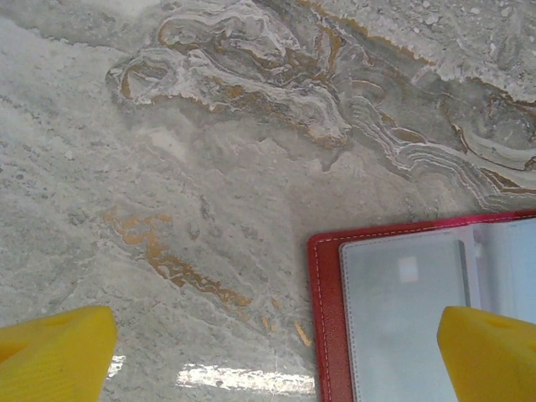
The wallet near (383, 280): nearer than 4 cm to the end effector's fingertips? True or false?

False

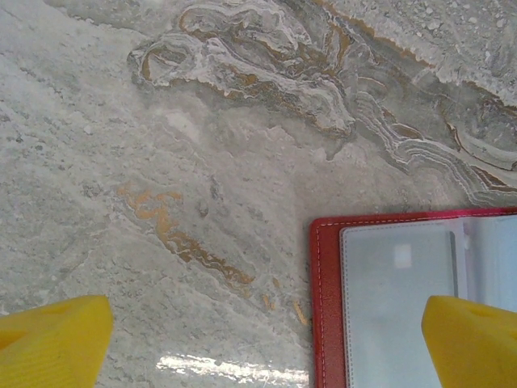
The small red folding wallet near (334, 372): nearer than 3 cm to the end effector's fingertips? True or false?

False

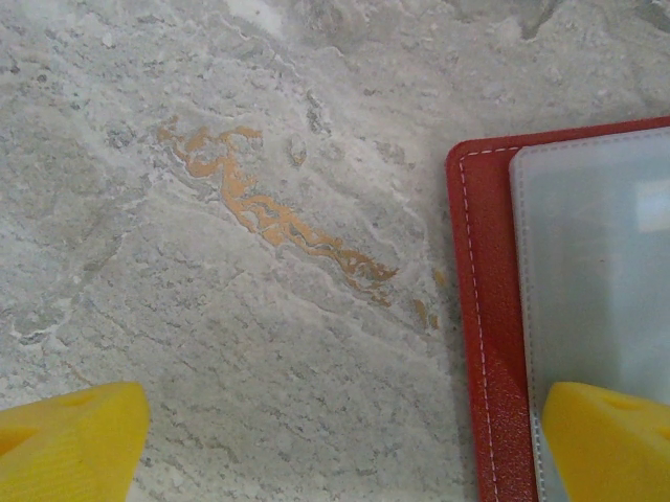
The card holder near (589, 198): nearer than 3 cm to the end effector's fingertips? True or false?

False

